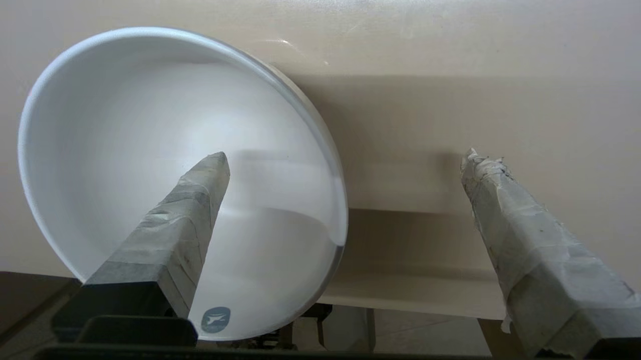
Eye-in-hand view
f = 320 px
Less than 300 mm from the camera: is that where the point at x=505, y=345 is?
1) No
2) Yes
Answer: 1)
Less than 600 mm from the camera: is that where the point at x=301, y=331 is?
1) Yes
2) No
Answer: 2)
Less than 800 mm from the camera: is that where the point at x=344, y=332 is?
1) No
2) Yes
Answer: 1)
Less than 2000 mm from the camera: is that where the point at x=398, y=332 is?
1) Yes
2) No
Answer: 1)
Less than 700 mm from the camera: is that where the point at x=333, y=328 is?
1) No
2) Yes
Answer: 1)
